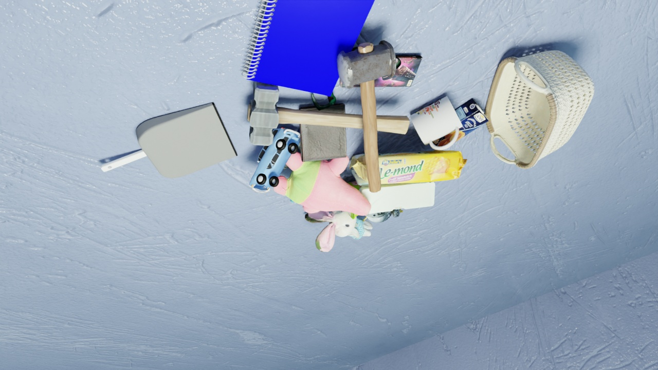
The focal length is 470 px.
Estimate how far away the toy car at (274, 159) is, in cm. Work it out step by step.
Endpoints: (293, 130), (254, 190)
Actual span ≈ 15.2 cm
Apparent span = √((293 − 254)² + (190 − 130)²) = 72 px
Distance from the camera = focal length × actual span ÷ apparent span = 470 × 15.2 ÷ 72 = 99.2 cm
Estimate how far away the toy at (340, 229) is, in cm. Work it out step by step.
Endpoints: (315, 245), (371, 224)
Actual span ≈ 16.2 cm
Apparent span = √((371 − 315)² + (245 − 224)²) = 60 px
Distance from the camera = focal length × actual span ÷ apparent span = 470 × 16.2 ÷ 60 = 126.9 cm
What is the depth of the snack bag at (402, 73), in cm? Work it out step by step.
Endpoints: (375, 86), (421, 56)
Actual span ≈ 10.7 cm
Apparent span = √((421 − 375)² + (86 − 56)²) = 55 px
Distance from the camera = focal length × actual span ÷ apparent span = 470 × 10.7 ÷ 55 = 91.4 cm
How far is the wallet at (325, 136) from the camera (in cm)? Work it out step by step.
Endpoints: (311, 104), (311, 161)
Actual span ≈ 11.8 cm
Apparent span = 161 − 104 = 57 px
Distance from the camera = focal length × actual span ÷ apparent span = 470 × 11.8 ÷ 57 = 97.3 cm
